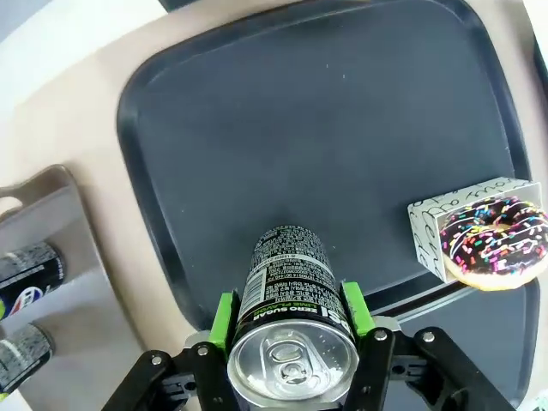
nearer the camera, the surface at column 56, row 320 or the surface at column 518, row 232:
surface at column 518, row 232
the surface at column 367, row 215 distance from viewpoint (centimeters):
24.7
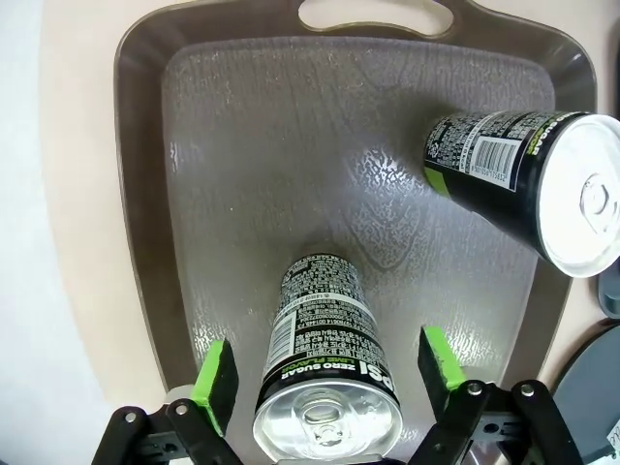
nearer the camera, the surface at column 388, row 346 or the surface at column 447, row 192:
surface at column 447, row 192
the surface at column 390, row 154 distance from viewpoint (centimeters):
19.4
